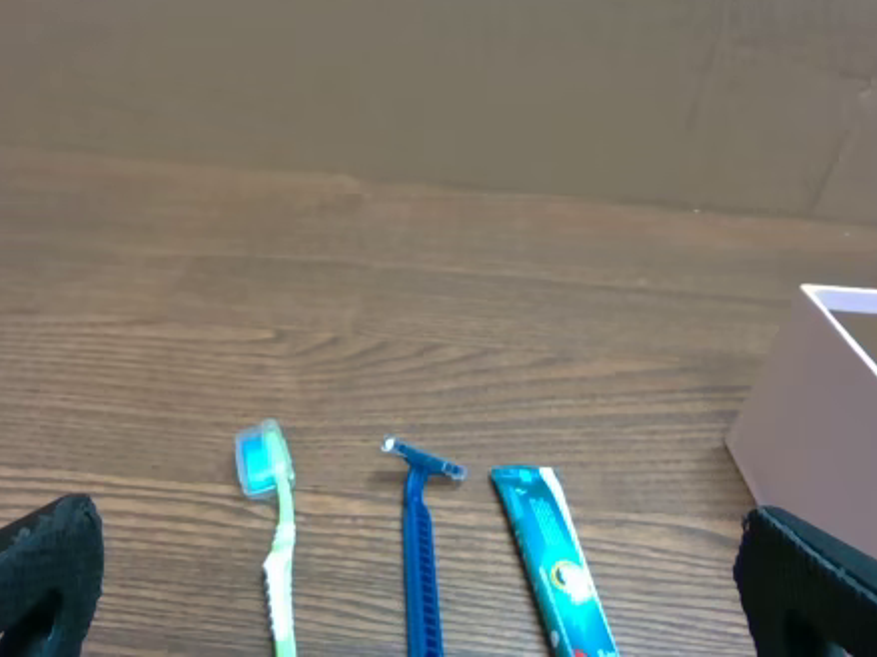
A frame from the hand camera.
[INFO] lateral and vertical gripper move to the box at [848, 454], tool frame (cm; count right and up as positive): [16.9, -9.7]
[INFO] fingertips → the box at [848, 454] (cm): 23.6
